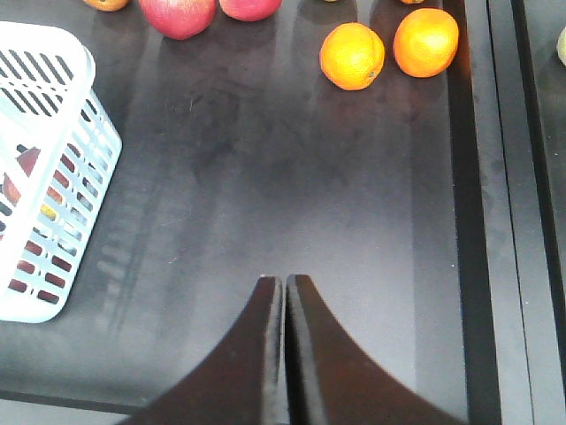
how much farther is pixel (148, 120) compared to pixel (428, 272) 88 millimetres
How much farther from the camera is pixel (439, 127) than pixel (457, 289)? 73 millimetres
How far does the camera sit from pixel (309, 193)? 495 millimetres
I'm trying to figure out if pixel (171, 232) or pixel (270, 386) is closer to the camera. Which? pixel (270, 386)
How far apart are pixel (171, 232) and pixel (428, 272) in real space, point to point? 277 millimetres
What's the straight distance from pixel (148, 120) over to pixel (309, 193)? 221 millimetres
